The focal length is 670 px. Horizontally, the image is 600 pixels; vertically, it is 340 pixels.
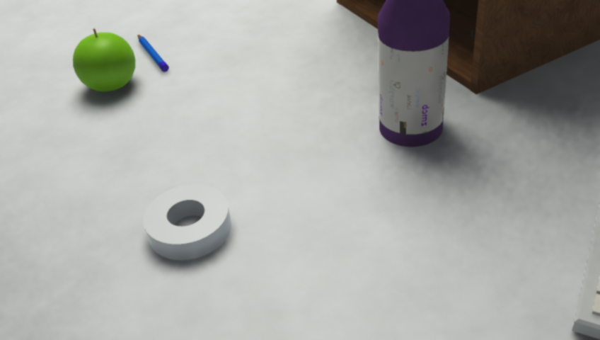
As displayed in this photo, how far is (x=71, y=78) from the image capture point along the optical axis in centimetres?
77.7

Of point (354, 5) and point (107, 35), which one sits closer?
point (107, 35)

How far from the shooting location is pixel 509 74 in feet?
2.271

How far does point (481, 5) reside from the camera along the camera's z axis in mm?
623

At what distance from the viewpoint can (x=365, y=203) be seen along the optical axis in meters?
0.574

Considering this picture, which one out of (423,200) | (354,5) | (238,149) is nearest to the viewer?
(423,200)

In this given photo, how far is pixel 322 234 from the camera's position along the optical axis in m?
0.551

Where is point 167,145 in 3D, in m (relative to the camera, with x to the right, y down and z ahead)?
(-0.132, -0.024, 0.662)

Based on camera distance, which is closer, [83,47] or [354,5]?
[83,47]

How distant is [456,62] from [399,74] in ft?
0.526

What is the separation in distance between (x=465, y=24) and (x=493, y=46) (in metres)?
0.128

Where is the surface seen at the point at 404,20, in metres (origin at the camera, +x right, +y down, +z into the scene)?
(0.086, -0.123, 0.550)

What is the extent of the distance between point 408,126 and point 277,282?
0.198 meters

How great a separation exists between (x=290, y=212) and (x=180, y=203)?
94mm

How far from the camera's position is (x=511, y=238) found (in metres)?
0.529

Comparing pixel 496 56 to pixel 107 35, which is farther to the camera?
pixel 107 35

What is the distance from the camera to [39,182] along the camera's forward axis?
2.083 ft

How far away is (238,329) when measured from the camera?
1.591 ft

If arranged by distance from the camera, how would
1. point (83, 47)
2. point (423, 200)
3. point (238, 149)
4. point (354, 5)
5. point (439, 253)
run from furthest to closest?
point (354, 5) → point (83, 47) → point (238, 149) → point (423, 200) → point (439, 253)

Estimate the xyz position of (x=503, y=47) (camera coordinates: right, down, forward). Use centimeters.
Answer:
(20.3, -12.2, 66.4)

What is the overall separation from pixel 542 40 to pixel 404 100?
0.198 meters

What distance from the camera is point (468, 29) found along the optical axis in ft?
2.512

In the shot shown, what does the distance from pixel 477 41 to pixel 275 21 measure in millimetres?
286
